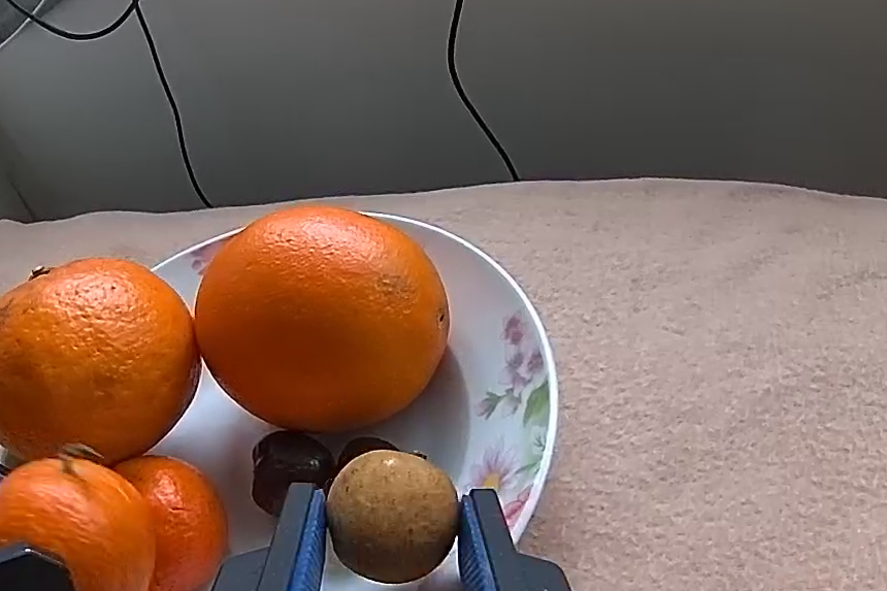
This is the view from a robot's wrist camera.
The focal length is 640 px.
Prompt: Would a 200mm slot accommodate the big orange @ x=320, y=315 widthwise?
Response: yes

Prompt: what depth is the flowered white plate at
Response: 164mm

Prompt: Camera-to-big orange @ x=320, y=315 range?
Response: 153mm

